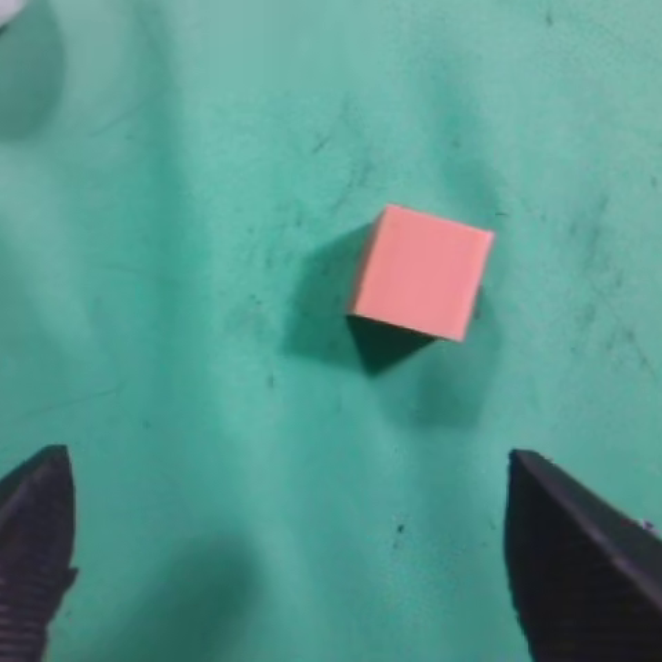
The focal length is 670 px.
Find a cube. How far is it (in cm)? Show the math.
Position in the image: (422, 265)
Endpoints: (365, 257), (477, 289)
Apparent size = √((477 - 365)² + (289 - 257)²) = 116 px
Real size ≈ 3.1 cm
Distance from the camera = focal length × real size / apparent size = 670 × 3.1 / 116 = 17.9 cm
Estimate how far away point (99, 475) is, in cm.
20.4
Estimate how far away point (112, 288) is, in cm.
20.8
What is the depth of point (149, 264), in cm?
20.8
